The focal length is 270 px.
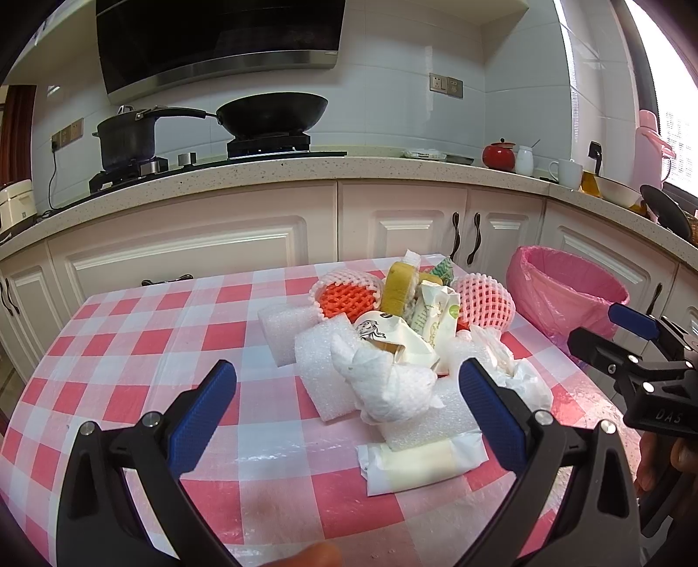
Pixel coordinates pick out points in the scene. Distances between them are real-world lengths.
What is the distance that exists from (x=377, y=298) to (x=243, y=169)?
12.23 inches

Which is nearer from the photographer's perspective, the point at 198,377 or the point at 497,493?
the point at 497,493

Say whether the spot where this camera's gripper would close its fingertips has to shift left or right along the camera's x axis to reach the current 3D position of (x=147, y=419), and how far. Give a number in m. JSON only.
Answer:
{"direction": "left", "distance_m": 0.065}

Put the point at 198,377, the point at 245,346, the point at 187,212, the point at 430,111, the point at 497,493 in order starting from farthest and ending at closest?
the point at 430,111
the point at 187,212
the point at 245,346
the point at 198,377
the point at 497,493

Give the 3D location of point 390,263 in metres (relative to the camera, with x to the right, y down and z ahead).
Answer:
(0.081, -0.046, 0.511)

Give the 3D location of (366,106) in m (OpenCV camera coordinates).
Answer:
(0.074, -0.706, 0.879)

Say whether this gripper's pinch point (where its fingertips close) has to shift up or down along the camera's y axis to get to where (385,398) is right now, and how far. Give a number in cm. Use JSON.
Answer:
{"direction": "down", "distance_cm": 2.8}

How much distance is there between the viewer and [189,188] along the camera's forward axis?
14.85 inches

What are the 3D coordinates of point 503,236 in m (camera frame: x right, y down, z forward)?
(0.403, -0.131, 0.608)

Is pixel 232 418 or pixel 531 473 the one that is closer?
pixel 531 473

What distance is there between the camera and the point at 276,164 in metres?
0.399

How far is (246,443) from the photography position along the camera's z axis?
0.187 m

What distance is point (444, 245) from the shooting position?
1.895 feet

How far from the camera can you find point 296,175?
16.35 inches

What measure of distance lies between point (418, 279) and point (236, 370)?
0.716ft

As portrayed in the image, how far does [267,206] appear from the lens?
45.3 cm

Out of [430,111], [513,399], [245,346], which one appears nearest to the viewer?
[513,399]

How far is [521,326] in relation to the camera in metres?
0.328

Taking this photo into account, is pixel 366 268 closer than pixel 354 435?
No

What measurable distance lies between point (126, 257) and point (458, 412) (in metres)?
0.614

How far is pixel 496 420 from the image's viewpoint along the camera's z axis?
7.6 cm

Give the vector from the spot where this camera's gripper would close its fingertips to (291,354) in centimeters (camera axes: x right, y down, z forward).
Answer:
(-5.9, 3.6, 14.4)

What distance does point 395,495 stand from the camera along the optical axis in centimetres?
15.1

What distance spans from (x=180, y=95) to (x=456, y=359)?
116.5 centimetres

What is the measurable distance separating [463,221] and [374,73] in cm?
75.0

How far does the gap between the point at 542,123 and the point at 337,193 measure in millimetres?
901

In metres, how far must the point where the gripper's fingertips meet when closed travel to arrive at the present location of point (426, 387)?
0.060
